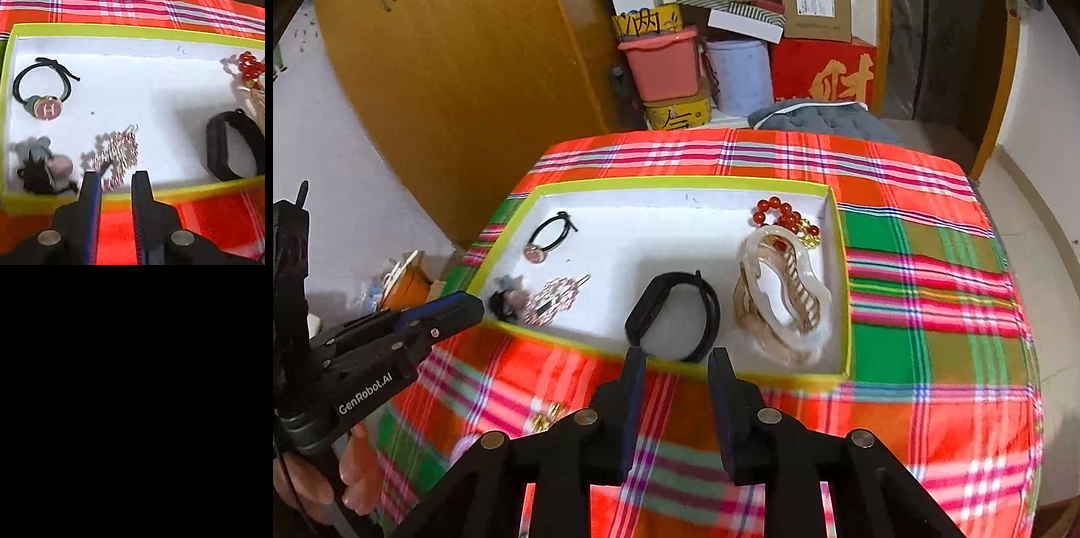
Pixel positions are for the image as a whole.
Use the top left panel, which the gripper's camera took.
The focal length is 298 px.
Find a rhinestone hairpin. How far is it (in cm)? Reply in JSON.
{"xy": [115, 153], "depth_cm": 20.8}
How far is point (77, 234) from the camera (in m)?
0.084
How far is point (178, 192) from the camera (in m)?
0.165
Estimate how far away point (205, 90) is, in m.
0.272
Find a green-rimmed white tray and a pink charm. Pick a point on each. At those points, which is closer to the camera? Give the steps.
Green-rimmed white tray: at (147, 30), depth ≈ 26.6 cm
Pink charm: at (45, 102), depth ≈ 20.5 cm
Compare the depths: 20.5 < 26.6
Closer: pink charm
